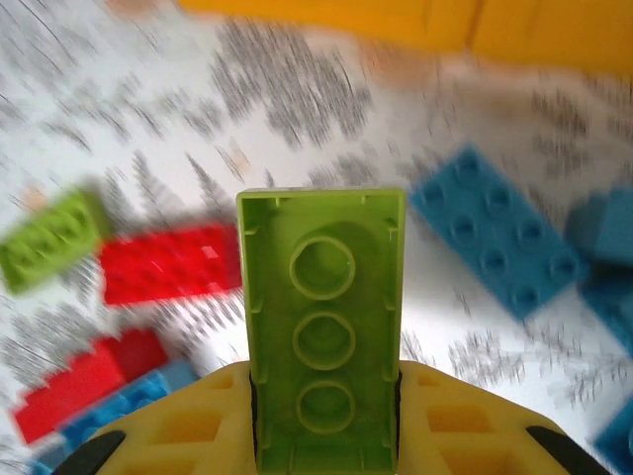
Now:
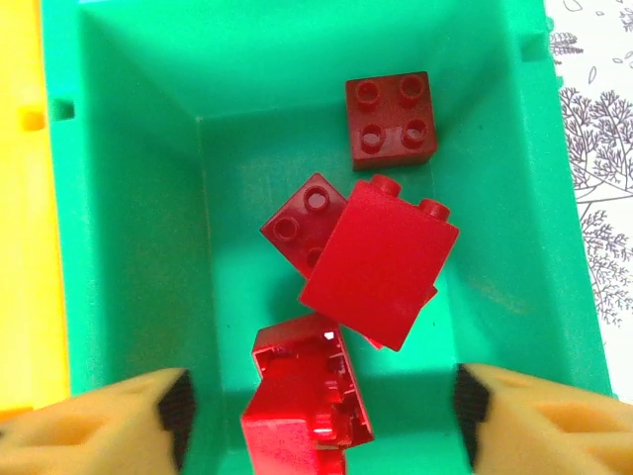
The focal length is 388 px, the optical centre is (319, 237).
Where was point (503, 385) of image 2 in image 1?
on the gripper
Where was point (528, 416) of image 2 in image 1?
on the gripper
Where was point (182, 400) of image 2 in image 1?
on the gripper
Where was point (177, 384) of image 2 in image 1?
on the gripper
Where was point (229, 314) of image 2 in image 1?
out of view
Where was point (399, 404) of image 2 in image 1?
out of view
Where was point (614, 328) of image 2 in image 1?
out of view
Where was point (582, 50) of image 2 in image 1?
out of view
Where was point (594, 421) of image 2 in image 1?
on the gripper
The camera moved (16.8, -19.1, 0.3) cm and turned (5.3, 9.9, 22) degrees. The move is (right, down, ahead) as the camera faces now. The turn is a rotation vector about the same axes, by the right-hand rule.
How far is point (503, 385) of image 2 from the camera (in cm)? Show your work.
Same point in image 1: it moves with the camera, so can't triangulate
Estimated depth ~ 7.7 cm
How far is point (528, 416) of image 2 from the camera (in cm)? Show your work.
Same point in image 1: it moves with the camera, so can't triangulate
Estimated depth ~ 6.5 cm
